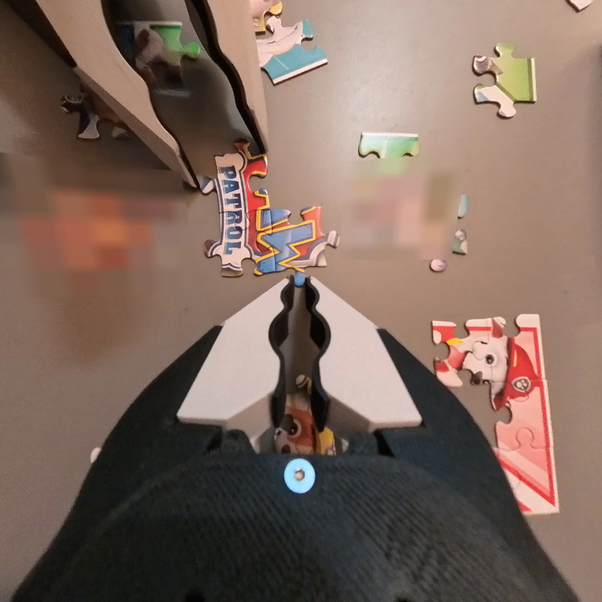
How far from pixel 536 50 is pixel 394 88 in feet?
0.326

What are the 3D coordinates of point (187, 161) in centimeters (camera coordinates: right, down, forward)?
(-6.4, -7.9, 14.3)

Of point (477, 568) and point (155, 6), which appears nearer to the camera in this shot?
point (477, 568)

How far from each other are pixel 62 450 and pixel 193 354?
0.143m

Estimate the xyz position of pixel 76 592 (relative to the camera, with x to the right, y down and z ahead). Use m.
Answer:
(-0.033, 0.043, 0.037)

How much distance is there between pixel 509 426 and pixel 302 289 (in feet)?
0.494

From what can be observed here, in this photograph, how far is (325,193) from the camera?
0.530ft

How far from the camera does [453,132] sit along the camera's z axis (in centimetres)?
16.4

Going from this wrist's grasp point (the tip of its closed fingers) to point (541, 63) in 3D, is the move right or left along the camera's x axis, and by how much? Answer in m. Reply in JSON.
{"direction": "right", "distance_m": 0.159}

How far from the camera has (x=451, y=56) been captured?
16.7cm

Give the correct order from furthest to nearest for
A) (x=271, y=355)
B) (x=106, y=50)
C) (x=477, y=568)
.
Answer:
(x=106, y=50) > (x=271, y=355) > (x=477, y=568)

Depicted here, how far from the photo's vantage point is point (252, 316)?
10.0 cm

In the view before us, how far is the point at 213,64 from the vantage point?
0.165 metres

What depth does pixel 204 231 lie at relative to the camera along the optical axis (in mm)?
159

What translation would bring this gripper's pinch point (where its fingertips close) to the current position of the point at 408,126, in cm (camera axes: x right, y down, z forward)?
(7.0, -9.9, 1.2)

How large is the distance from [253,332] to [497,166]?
0.620 feet

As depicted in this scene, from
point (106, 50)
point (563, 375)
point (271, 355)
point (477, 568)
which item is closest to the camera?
point (477, 568)

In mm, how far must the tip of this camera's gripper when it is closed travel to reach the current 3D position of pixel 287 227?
34

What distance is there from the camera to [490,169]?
0.536 ft

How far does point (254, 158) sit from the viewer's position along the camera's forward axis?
16.2 centimetres

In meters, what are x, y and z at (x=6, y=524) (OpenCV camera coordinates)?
(-0.170, 0.129, 0.146)

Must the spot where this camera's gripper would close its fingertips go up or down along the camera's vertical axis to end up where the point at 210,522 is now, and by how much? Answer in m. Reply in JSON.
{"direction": "down", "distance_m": 0.053}

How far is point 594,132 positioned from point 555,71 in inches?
1.88

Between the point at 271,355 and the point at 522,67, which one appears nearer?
the point at 271,355

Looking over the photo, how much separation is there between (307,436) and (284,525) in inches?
4.58

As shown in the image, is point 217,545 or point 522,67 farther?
point 522,67

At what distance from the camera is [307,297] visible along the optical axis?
135mm
